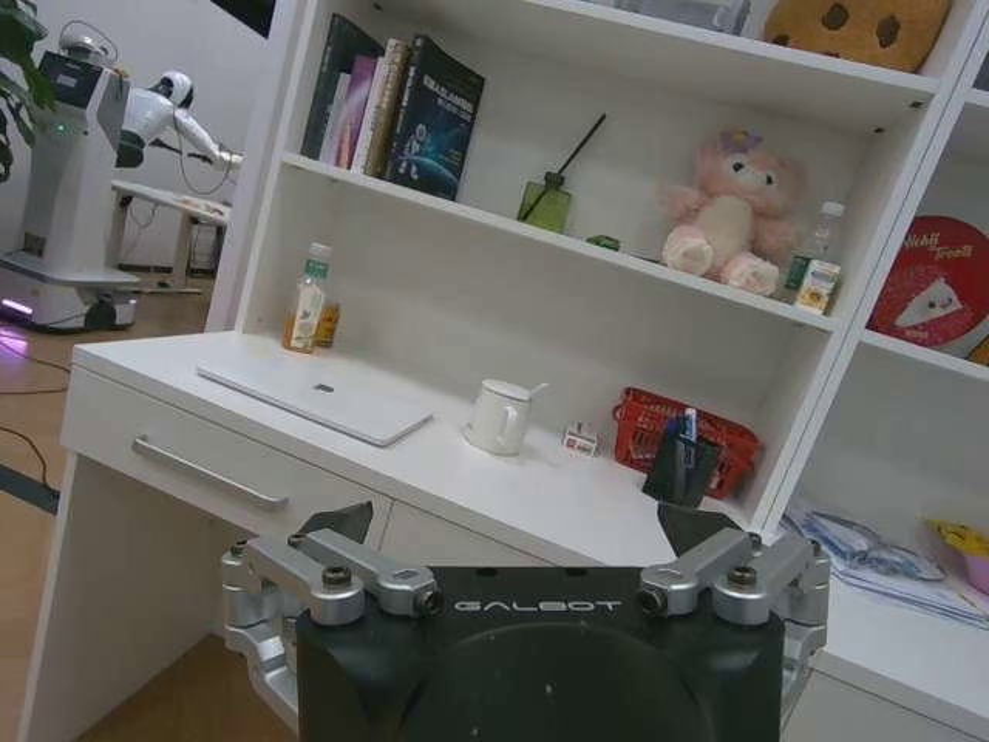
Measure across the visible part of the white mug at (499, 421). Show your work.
True size ~ 10.6 cm
Edges: (487, 452), (513, 386)
Size in pixels = sqrt((513 - 487)**2 + (452 - 386)**2) = 71 px
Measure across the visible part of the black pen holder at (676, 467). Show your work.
True size ~ 8.7 cm
Edges: (655, 459), (710, 480)
Size in pixels = sqrt((710 - 655)**2 + (480 - 459)**2) = 59 px
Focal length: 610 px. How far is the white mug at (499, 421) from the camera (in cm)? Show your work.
Distance from the camera = focal length * true size / size in pixels = 610 * 10.6 / 71 = 91.1 cm
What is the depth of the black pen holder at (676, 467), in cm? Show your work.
Distance from the camera = focal length * true size / size in pixels = 610 * 8.7 / 59 = 89.9 cm
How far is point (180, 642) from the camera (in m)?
1.293
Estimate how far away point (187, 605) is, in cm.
127.1
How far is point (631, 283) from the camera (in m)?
1.127
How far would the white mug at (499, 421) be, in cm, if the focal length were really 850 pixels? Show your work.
Distance from the camera = focal length * true size / size in pixels = 850 * 10.6 / 71 = 126.9 cm
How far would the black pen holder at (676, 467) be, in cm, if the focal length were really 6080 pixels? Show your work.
Distance from the camera = focal length * true size / size in pixels = 6080 * 8.7 / 59 = 896.5 cm
